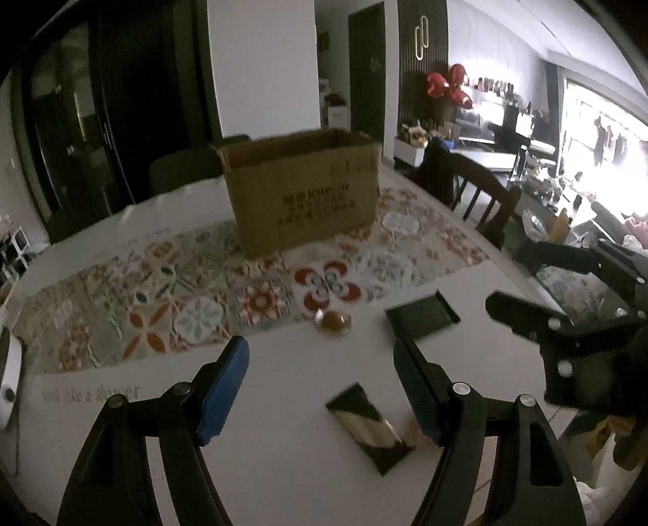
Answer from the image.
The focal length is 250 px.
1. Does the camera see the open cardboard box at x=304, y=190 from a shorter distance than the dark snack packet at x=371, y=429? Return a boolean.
False
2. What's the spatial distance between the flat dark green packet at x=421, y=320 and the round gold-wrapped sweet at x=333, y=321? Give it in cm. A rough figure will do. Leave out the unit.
10
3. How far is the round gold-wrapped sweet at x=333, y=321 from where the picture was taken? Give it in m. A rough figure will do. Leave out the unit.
0.28
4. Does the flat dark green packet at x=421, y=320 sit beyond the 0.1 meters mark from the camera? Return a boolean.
True
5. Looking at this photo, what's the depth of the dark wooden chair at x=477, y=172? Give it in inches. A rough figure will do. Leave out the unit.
21
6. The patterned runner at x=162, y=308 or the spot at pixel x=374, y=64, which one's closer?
patterned runner at x=162, y=308
